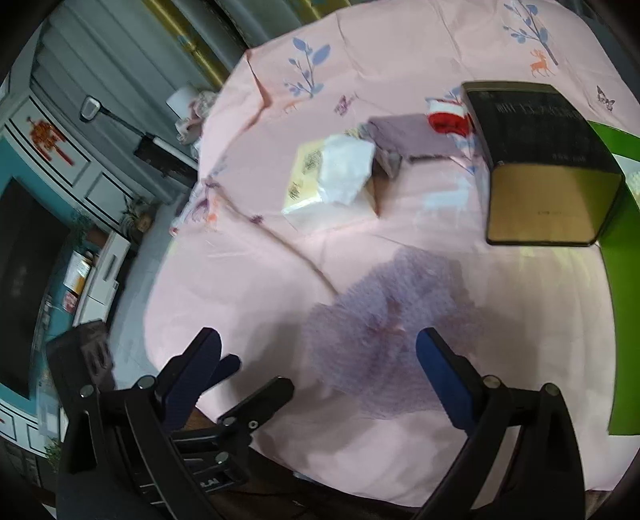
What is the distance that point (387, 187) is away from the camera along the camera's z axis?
0.259 metres

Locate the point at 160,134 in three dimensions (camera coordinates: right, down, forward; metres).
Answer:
(-1.091, -0.872, 1.241)

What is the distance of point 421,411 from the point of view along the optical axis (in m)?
0.140

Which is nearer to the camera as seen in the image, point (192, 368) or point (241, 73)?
point (192, 368)

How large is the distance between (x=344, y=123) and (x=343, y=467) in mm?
462

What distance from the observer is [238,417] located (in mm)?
111

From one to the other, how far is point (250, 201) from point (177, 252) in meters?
0.186

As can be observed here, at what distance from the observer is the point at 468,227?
19.1cm

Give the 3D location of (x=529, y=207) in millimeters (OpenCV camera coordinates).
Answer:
(143, -38, 121)

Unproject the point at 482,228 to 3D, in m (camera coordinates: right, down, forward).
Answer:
(0.144, -0.030, 0.184)

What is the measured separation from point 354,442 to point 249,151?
0.545 m

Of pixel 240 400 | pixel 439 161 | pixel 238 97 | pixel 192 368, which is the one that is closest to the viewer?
pixel 192 368

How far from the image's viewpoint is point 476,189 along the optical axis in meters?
0.204

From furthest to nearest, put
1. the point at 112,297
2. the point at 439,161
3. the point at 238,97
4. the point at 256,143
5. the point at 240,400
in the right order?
the point at 112,297
the point at 238,97
the point at 256,143
the point at 439,161
the point at 240,400

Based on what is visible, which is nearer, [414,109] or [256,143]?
[414,109]

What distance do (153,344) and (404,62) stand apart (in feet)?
2.385

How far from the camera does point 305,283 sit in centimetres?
24.4

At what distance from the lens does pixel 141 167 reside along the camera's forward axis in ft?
5.052

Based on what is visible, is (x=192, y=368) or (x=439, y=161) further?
(x=439, y=161)

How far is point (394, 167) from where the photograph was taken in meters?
0.262

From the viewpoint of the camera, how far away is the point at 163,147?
1034 millimetres

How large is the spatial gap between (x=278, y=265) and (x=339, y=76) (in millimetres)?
491

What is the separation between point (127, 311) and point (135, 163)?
47.99 inches
